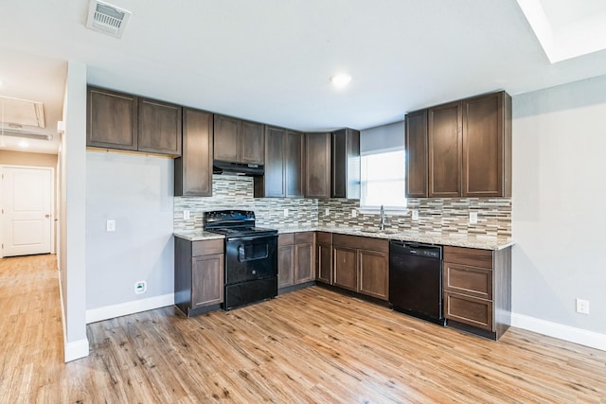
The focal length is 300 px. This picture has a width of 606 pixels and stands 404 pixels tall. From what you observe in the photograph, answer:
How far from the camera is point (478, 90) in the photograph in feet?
9.75

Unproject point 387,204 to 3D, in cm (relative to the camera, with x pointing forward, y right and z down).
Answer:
(432, 122, 4)

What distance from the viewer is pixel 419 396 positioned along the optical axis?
78.4 inches

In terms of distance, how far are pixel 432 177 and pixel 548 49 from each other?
152 centimetres

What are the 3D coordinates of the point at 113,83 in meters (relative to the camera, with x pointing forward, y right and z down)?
(2.85, -1.80, -1.12)

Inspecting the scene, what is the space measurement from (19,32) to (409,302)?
4.06 metres

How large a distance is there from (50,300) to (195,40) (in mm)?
3939

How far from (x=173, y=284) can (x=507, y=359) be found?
355 cm

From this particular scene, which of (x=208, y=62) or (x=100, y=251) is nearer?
(x=208, y=62)

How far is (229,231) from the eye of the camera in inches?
153

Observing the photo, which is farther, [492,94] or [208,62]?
[492,94]

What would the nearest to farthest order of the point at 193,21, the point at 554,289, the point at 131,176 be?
the point at 193,21
the point at 554,289
the point at 131,176

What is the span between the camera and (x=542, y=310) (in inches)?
116

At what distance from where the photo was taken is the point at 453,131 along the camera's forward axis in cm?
329

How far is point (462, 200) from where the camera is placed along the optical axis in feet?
11.5

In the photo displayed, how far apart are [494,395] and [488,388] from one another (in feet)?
0.24

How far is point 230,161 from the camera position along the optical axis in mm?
3902

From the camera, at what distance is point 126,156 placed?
3408 mm

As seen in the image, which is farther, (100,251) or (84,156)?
(100,251)

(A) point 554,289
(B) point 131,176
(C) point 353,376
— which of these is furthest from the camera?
(B) point 131,176

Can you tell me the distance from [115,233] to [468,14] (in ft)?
12.3

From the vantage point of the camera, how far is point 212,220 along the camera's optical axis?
3986 mm

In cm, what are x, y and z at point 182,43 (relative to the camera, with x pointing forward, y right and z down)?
(215, -87, -113)
